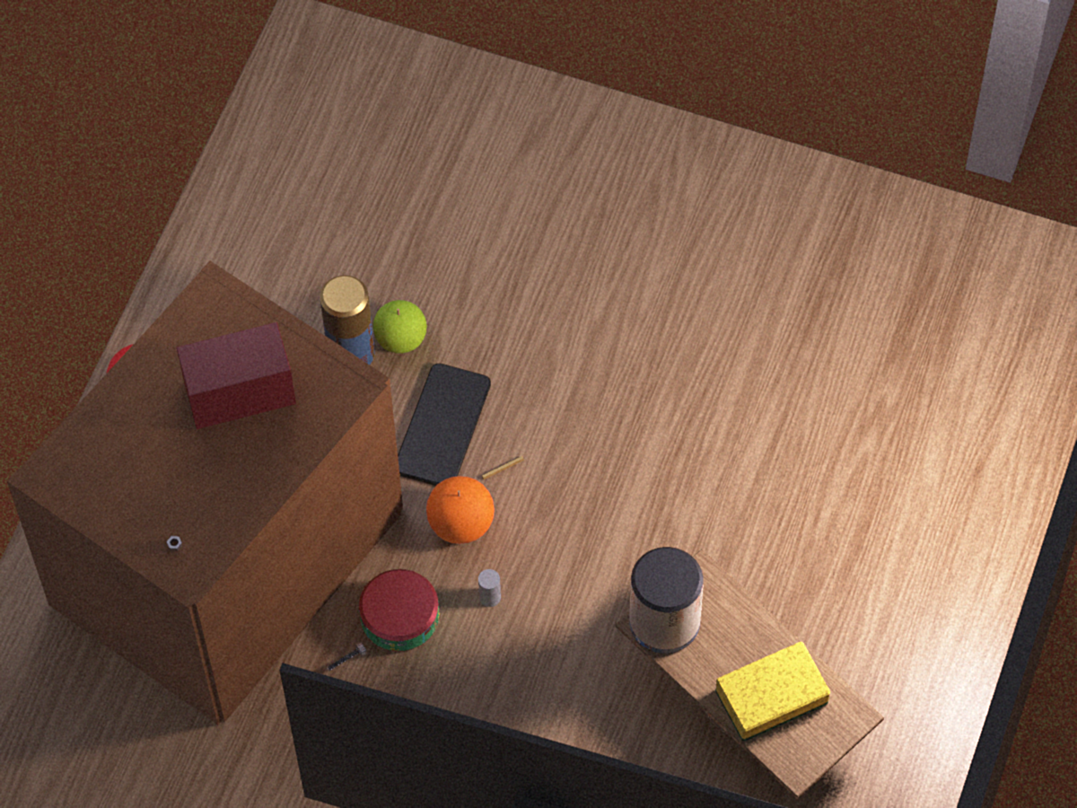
Q1. Estimate the true distance between the box located at <236, 375> and the surface at <118, 639>.
A1. 1.2ft

Q2. Report the point-to-point distance between the sponge located at <772, 691> and the phone located at <442, 424>.
A2. 1.7ft

Q3. Need depth of the phone located at <442, 424> from the camera.
A3. 11.8ft

